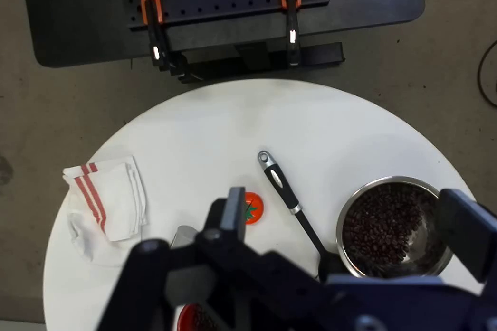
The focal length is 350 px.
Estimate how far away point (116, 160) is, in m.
0.672
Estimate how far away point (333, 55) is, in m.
1.178
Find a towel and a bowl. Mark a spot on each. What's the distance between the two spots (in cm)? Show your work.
Towel: pixel (105, 209), depth ≈ 65.6 cm
Bowl: pixel (424, 254), depth ≈ 59.1 cm
Offset across the image ≈ 57.6 cm
Depth offset = 65.6 − 59.1 = 6.5 cm
Straight-line distance = √(offset across the image² + depth offset²) = √(57.6² + 6.5²) = 58.0 cm
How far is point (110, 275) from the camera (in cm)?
70.7
